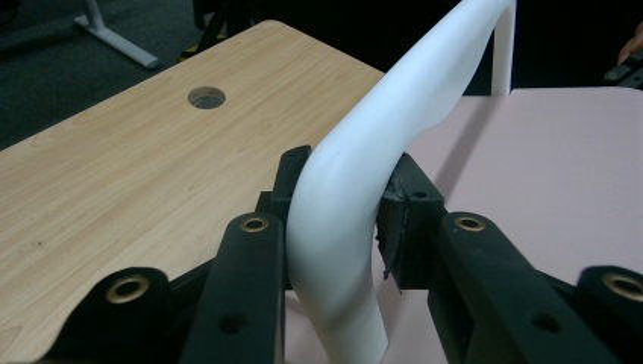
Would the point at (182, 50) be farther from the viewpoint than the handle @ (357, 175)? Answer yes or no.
Yes

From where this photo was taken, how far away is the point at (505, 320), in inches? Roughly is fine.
2in from the camera.

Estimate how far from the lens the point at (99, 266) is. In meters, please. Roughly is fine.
The depth is 0.29m.

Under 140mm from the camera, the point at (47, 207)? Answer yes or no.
No

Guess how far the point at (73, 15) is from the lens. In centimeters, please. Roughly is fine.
I'd say 164cm.

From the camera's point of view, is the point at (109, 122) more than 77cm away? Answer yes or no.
No

